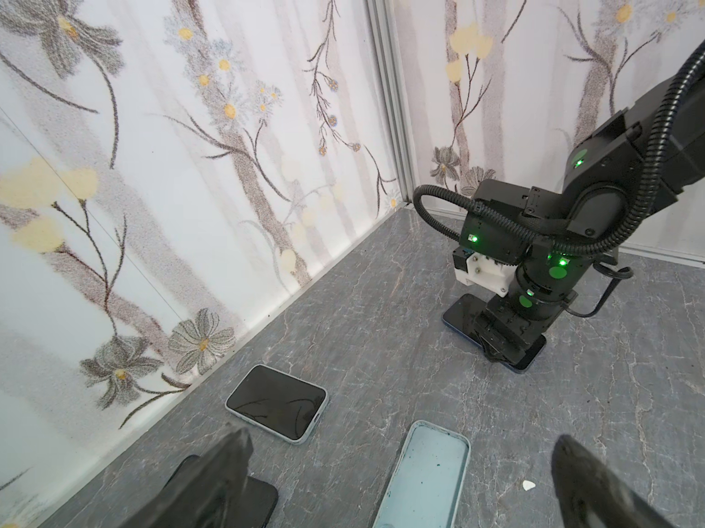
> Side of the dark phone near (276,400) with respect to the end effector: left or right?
Hmm, left.
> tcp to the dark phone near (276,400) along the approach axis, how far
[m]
Around 0.25 m forward.
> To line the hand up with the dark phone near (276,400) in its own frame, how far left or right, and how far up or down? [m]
Shift 0.17 m left and 0.26 m down.
